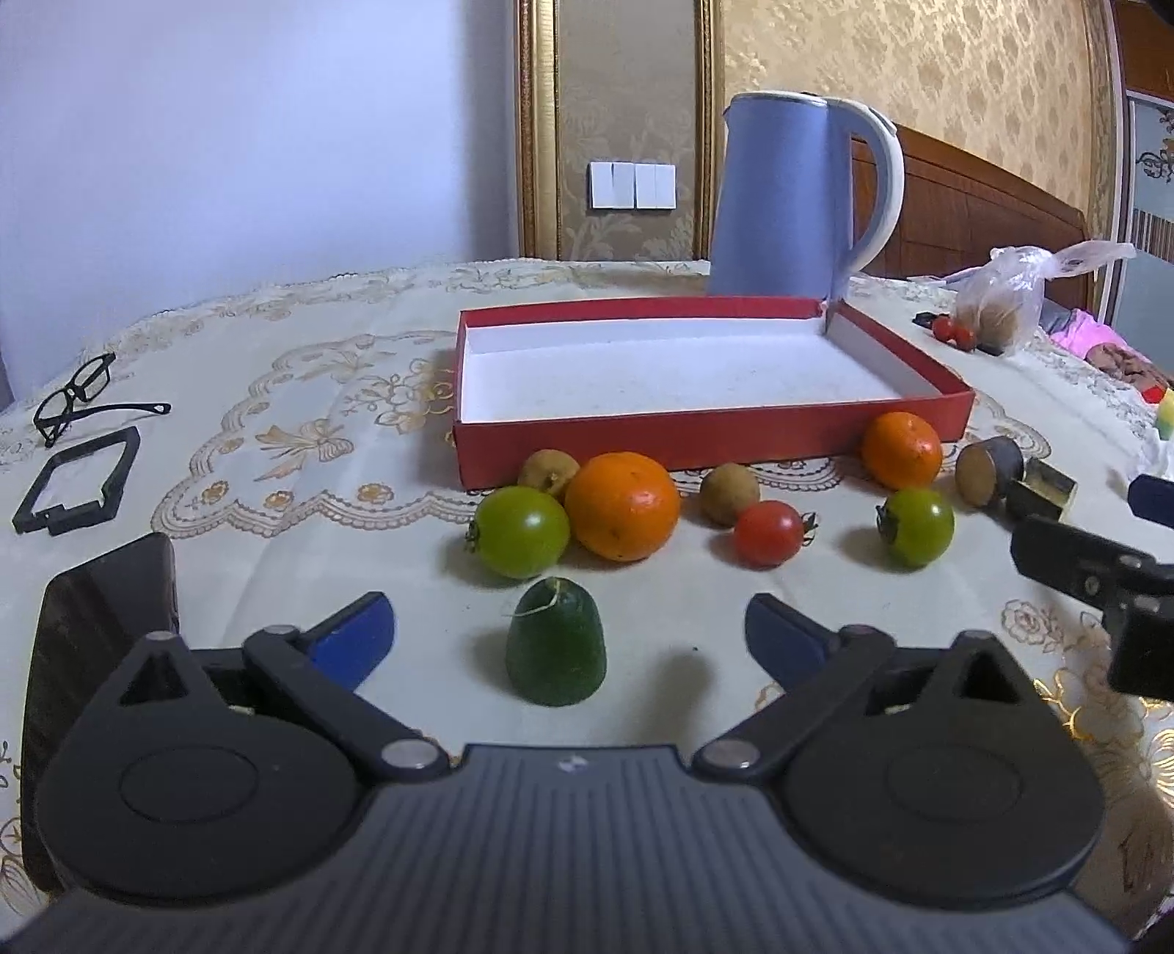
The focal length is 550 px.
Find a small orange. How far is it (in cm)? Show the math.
Pixel: (621, 501)
Edges: (571, 480), (672, 530)
Size in pixels = √((672 − 571)² + (530 − 480)²) = 113 px
Actual size ≈ 4.2 cm
Distance = focal length × actual size ÷ size in pixels = 550 × 4.2 ÷ 113 = 20.4 cm
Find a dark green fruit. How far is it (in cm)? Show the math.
Pixel: (556, 657)
Edges: (507, 642), (603, 642)
Size in pixels = 603 − 507 = 96 px
Actual size ≈ 2.7 cm
Distance = focal length × actual size ÷ size in pixels = 550 × 2.7 ÷ 96 = 15.5 cm
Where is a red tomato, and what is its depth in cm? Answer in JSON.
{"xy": [768, 531], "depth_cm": 19.8}
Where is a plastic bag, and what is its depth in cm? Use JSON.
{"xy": [1000, 296], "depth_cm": 41.2}
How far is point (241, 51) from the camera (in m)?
0.644
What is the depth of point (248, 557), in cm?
20.6
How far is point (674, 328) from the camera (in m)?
0.416
